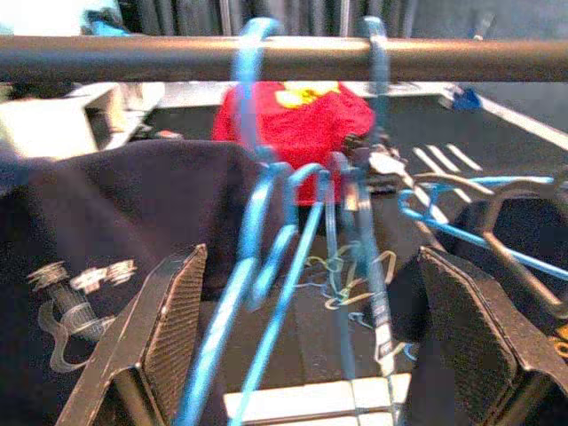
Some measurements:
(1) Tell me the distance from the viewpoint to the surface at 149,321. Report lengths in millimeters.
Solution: 75
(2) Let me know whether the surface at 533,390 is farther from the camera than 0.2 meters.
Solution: no
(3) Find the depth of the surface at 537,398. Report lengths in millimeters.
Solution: 66
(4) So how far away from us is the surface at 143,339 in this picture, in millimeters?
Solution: 71
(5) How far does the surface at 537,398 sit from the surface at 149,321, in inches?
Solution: 3.0
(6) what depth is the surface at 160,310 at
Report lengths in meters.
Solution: 0.077
